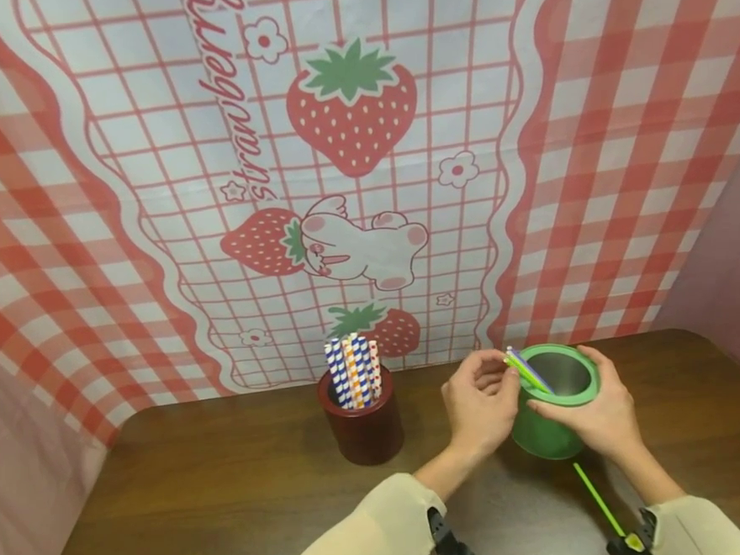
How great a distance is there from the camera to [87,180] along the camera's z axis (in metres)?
0.41

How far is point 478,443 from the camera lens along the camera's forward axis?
0.40m

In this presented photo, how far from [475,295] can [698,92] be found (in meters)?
0.35

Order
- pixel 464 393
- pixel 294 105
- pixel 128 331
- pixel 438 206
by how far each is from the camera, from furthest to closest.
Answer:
1. pixel 128 331
2. pixel 438 206
3. pixel 464 393
4. pixel 294 105

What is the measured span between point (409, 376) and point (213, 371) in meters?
0.33

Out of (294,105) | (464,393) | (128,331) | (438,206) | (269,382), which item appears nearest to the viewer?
(294,105)

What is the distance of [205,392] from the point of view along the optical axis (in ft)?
2.31

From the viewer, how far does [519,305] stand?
24.98 inches

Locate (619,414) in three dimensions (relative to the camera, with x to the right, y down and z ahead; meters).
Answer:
(0.272, 0.167, 0.454)

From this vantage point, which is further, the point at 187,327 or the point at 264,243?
the point at 187,327

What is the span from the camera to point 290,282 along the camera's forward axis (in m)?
0.55

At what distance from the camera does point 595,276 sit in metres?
0.62

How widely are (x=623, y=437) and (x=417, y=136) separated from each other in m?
0.41

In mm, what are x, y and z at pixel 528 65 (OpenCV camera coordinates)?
(150, -223, 398)

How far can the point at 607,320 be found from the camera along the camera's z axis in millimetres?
687

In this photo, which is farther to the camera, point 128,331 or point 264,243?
point 128,331

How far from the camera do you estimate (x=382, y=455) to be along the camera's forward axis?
0.57m

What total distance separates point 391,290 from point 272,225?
19.1 centimetres

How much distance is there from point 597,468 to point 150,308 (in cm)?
63.6

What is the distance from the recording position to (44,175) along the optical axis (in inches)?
16.70

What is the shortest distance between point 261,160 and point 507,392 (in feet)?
1.22

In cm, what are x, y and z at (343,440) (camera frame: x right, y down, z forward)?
(-3.7, 24.9, 55.8)

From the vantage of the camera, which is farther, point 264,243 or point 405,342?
point 405,342
